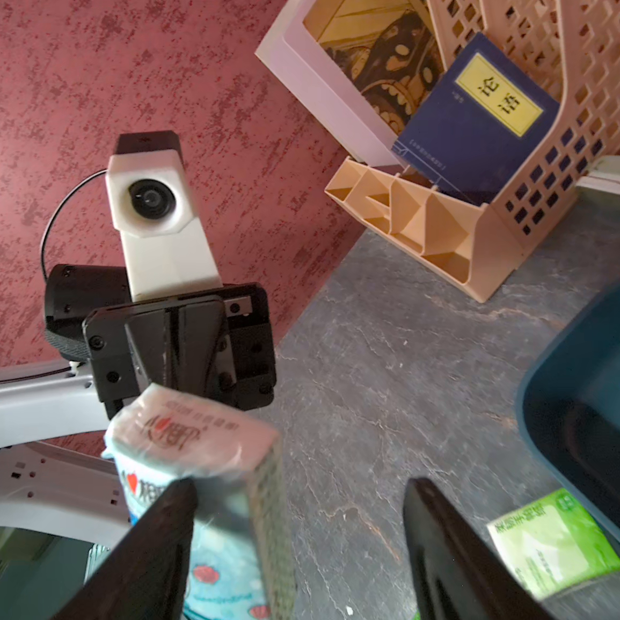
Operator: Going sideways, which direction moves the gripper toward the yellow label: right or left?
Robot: right
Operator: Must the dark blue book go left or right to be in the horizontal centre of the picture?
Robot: left
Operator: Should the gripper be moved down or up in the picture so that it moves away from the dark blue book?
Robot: down
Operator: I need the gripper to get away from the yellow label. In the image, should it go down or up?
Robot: down
